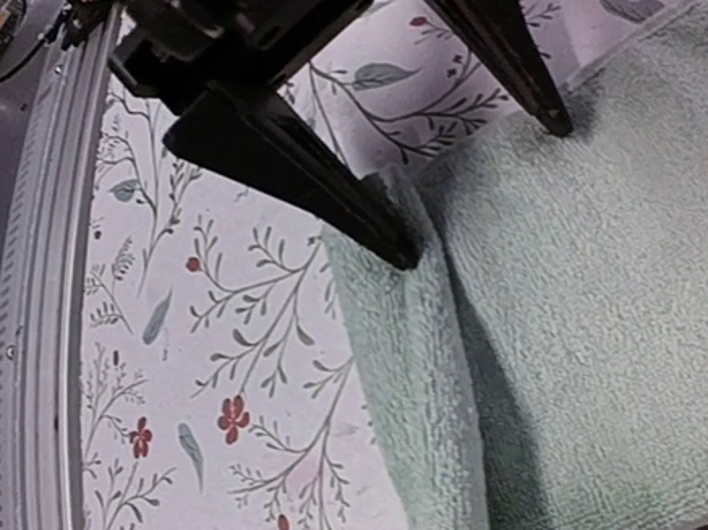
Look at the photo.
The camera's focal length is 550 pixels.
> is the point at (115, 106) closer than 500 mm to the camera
yes
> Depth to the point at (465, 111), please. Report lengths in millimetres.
193 mm
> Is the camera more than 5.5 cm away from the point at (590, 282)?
yes
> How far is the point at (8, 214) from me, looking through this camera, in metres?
0.422 m
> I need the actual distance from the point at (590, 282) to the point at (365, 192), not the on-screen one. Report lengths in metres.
0.070 m
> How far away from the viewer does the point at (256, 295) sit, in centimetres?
22.1 cm
